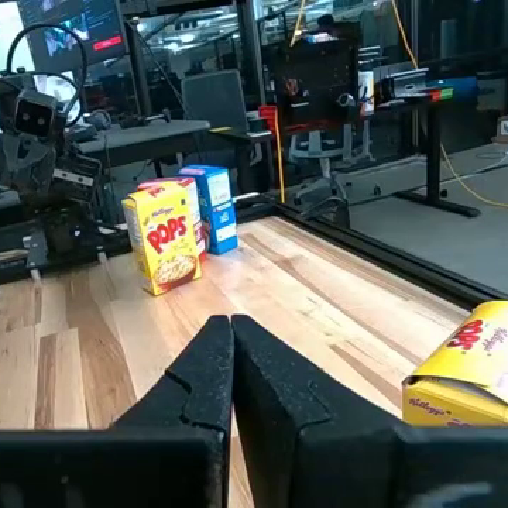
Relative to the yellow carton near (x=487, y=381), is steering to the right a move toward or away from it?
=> Toward.
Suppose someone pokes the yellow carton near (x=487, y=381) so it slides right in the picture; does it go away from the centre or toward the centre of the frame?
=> Away from the centre.
